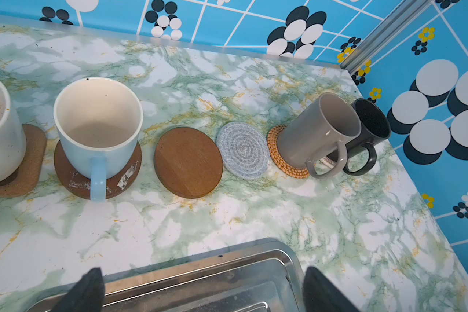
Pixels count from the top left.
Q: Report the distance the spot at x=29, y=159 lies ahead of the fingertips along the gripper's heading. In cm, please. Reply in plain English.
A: 20.3 cm forward.
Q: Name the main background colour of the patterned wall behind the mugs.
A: Bright blue
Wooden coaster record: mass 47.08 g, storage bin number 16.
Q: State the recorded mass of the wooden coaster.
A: The recorded mass of the wooden coaster is 47.08 g.
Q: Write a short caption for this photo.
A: Several mugs and round coasters are set out on a marble-patterned surface beside a patterned wall.
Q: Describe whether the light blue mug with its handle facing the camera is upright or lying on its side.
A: The light blue mug is standing upright.
